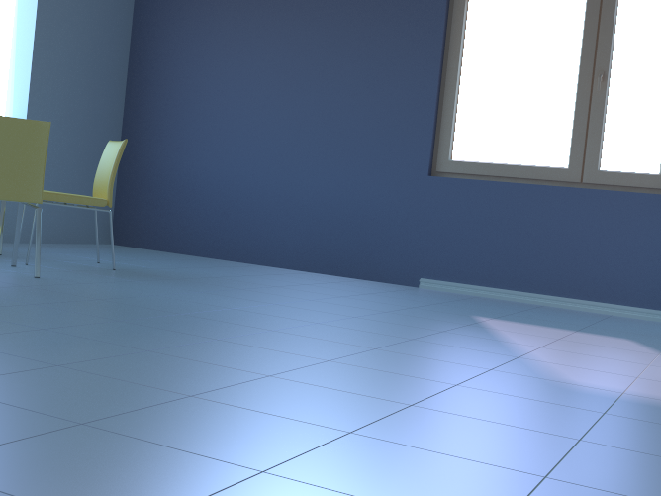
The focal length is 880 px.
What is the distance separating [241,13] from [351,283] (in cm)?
218

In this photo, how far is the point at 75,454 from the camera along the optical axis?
4.70ft

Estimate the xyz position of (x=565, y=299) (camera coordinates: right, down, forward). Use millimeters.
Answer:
(1379, 301, 5199)

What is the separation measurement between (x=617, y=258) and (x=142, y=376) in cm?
367

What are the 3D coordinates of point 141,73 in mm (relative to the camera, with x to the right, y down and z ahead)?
(-1421, -1313, 6552)

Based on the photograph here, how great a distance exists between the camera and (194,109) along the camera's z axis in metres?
6.34

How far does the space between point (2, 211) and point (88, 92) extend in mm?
1723

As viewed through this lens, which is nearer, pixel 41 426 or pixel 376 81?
pixel 41 426

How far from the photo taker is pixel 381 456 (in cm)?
162

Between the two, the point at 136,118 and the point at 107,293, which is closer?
the point at 107,293

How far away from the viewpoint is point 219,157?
246 inches

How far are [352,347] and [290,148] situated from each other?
3295 millimetres

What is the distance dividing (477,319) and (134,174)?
3.39m

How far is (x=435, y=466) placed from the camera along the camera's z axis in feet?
5.24

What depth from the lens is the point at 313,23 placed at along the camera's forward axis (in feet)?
19.5

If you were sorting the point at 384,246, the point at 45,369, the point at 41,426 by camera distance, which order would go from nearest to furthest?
the point at 41,426 < the point at 45,369 < the point at 384,246

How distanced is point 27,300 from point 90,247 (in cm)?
307

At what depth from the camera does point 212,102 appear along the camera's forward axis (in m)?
6.28

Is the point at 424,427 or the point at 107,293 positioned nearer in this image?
the point at 424,427

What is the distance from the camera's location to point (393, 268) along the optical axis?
5.68m

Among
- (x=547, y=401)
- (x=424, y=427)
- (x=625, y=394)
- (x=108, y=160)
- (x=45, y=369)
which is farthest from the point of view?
(x=108, y=160)

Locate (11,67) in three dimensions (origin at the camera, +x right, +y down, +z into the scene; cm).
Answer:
(-214, -121, 581)

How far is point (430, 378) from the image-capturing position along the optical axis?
2466 mm
